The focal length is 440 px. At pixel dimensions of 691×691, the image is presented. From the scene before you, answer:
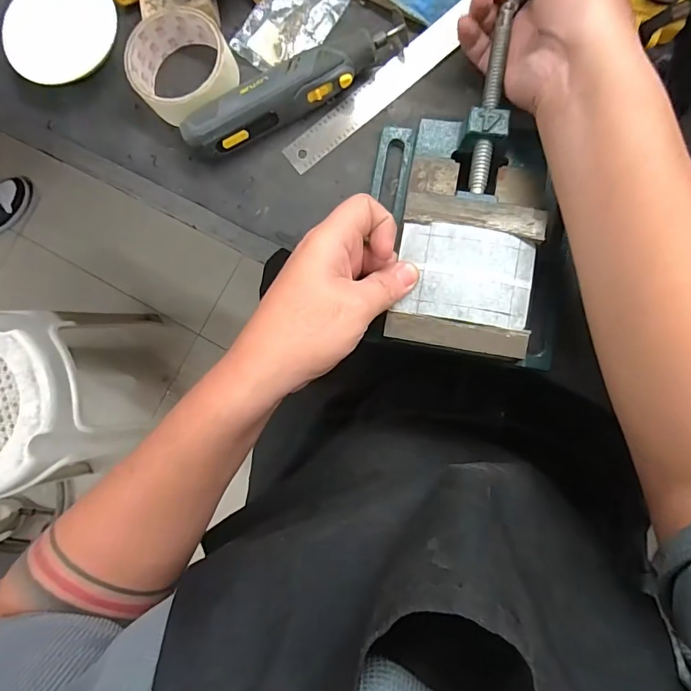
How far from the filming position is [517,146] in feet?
1.096

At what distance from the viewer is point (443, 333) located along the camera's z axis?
0.313 meters

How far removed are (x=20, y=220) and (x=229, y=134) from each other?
1240 millimetres

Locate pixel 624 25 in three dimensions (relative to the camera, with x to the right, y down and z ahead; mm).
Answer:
(166, -191, 254)

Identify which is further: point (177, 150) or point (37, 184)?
point (37, 184)

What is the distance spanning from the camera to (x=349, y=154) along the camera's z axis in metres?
0.377

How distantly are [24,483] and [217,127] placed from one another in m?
0.697

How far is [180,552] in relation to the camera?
1.035 ft

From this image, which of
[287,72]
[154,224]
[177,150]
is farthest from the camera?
[154,224]

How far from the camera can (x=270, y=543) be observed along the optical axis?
25.8 centimetres

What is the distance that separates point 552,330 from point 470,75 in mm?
233

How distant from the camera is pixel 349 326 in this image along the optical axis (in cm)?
26.9

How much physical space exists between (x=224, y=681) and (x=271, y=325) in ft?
0.559

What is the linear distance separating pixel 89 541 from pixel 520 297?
333 mm

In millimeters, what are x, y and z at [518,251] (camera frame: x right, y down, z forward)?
(125, -68, 312)

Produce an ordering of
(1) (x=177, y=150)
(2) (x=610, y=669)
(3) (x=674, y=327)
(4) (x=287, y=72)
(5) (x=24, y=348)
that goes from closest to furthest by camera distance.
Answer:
(2) (x=610, y=669), (3) (x=674, y=327), (4) (x=287, y=72), (1) (x=177, y=150), (5) (x=24, y=348)

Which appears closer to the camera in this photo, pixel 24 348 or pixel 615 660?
pixel 615 660

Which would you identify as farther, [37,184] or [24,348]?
[37,184]

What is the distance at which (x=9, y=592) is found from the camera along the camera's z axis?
0.302 m

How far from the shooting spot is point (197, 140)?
0.359 meters

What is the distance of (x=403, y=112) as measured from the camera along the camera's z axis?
1.236ft

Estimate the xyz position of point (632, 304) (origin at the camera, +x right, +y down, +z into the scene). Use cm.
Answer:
(17.0, -2.5, 25.7)

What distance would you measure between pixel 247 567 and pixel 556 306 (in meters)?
0.289
